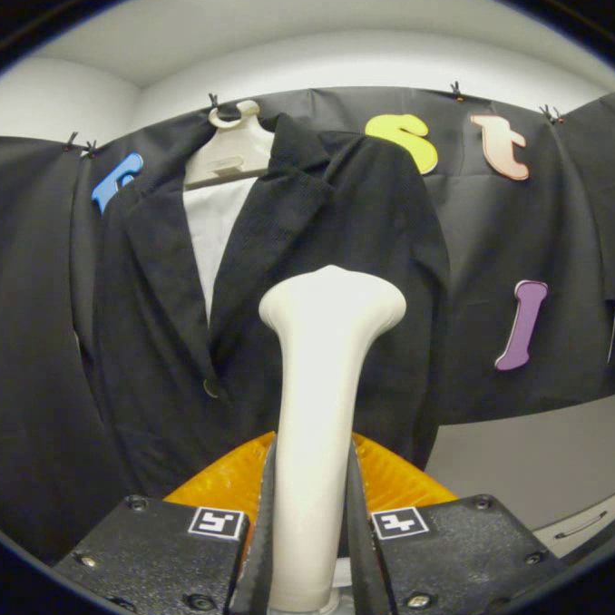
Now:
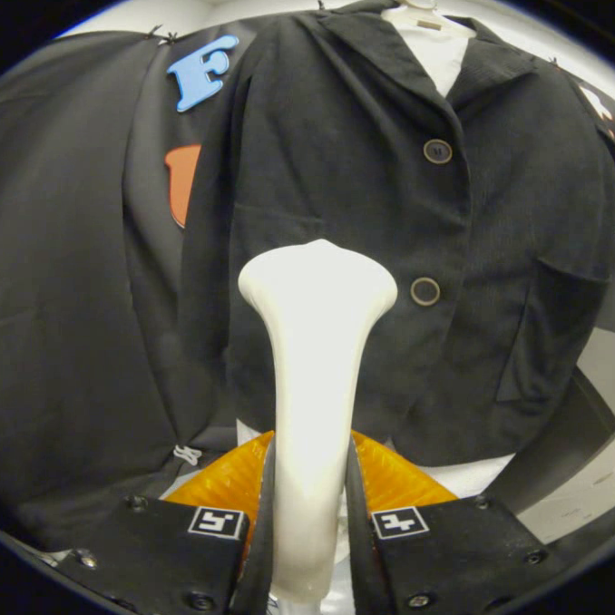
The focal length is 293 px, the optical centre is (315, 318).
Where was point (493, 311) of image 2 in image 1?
hidden
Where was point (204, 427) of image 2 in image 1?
hidden
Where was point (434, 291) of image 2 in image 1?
hidden
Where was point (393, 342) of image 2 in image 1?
hidden
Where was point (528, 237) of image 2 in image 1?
hidden
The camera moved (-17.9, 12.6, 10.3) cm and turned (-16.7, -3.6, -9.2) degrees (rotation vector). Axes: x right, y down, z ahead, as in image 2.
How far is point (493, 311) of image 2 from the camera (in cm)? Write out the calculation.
In image 1: hidden, so can't triangulate
Depth by eye ~ 20.2 cm
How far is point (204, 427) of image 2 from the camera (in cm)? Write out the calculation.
In image 1: hidden, so can't triangulate
Depth by eye ~ 118.8 cm
